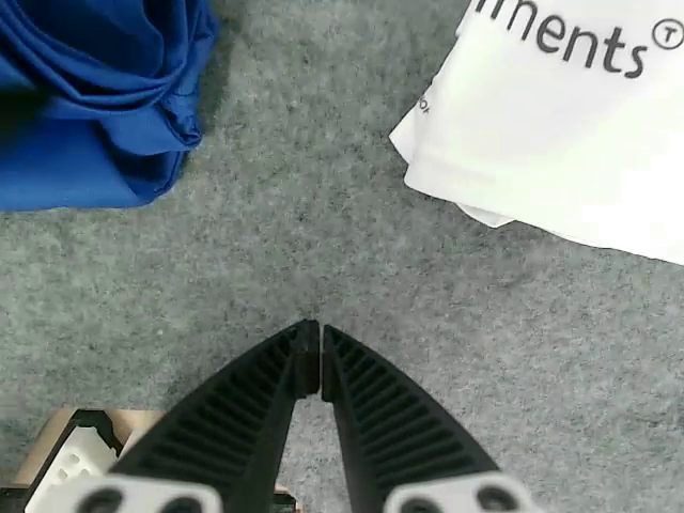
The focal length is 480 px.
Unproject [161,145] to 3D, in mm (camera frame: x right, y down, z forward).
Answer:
(-74, -43, 188)

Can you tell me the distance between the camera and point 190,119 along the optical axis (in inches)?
7.36

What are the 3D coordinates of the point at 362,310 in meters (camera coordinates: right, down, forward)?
(0.005, 0.026, 0.232)

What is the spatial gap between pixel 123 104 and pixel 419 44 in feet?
0.37

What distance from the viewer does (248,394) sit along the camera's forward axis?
0.335 feet

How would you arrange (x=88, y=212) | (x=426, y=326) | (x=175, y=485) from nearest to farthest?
(x=175, y=485)
(x=88, y=212)
(x=426, y=326)

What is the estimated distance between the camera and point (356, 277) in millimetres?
227

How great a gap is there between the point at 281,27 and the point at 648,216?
0.17m

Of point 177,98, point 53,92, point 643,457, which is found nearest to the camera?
point 53,92

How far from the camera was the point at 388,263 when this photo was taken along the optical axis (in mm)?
225

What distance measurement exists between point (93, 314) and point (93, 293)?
11 millimetres

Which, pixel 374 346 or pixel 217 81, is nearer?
pixel 217 81

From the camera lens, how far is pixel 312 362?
0.12 metres

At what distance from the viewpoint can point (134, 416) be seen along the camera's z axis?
0.25m

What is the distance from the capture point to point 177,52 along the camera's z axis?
0.16 meters

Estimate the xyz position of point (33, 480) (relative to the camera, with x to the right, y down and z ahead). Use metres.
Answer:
(-0.170, 0.119, 0.255)

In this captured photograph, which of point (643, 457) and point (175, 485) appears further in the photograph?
point (643, 457)

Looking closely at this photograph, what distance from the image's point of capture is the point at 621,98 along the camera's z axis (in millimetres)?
184

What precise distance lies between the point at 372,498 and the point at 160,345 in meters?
0.18

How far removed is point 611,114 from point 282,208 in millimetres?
138

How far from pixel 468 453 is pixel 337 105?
0.15 meters

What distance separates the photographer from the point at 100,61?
155 millimetres

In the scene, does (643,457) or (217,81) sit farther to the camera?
(643,457)
